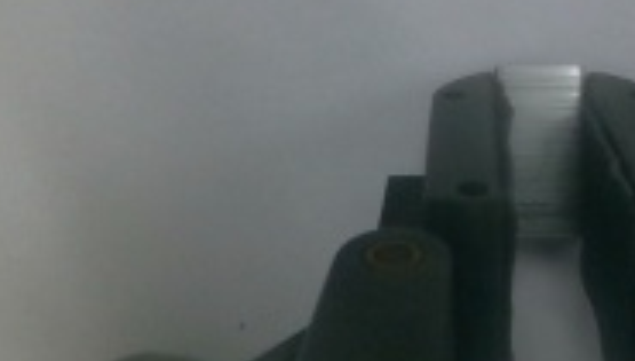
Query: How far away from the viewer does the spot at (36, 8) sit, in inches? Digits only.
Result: 5.5
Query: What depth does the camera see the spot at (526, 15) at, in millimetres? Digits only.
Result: 117
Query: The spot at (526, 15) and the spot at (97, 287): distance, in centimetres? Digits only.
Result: 8.8
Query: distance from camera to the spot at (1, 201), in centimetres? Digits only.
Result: 14.5
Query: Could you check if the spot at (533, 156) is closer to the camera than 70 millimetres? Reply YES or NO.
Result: NO.
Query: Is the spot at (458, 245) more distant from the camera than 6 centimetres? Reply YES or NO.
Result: YES.
